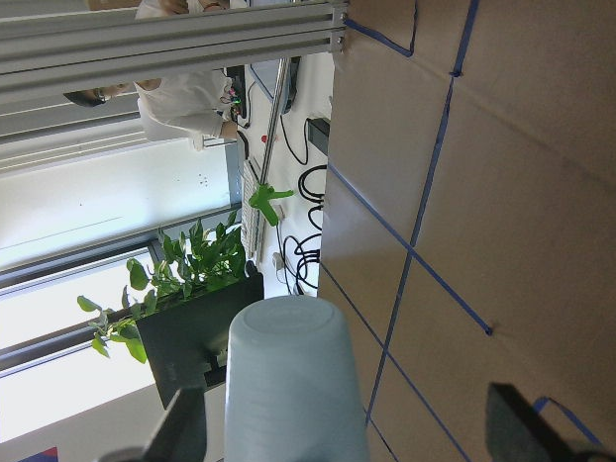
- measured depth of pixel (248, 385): 207 mm
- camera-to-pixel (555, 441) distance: 111 mm
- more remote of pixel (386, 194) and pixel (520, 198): pixel (386, 194)
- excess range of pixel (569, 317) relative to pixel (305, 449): 232 mm
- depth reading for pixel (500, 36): 414 mm
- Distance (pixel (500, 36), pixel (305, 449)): 387 mm
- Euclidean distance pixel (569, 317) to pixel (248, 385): 356 mm
